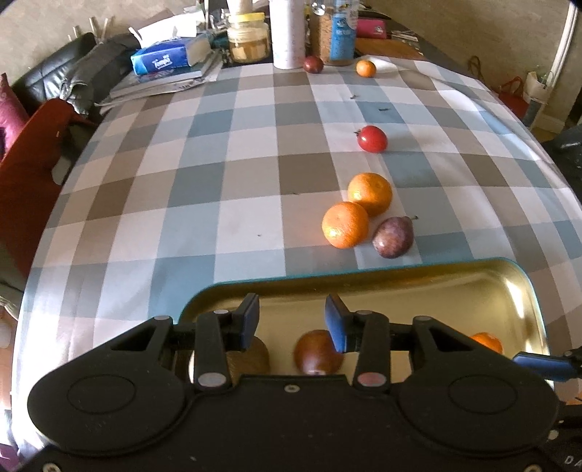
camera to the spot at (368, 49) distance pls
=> about 50.6 centimeters
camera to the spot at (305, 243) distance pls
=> about 25.1 centimeters
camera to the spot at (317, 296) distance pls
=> about 21.7 centimeters
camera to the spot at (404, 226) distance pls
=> about 22.1 centimeters
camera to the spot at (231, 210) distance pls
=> about 27.6 centimeters
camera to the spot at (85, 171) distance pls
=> about 33.3 centimeters
